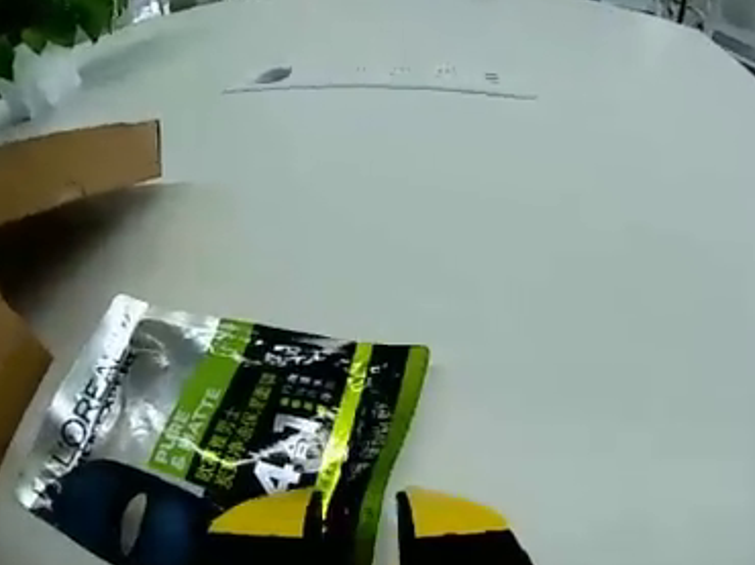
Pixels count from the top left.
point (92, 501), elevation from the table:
0.0 centimeters
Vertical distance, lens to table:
14.8 centimeters
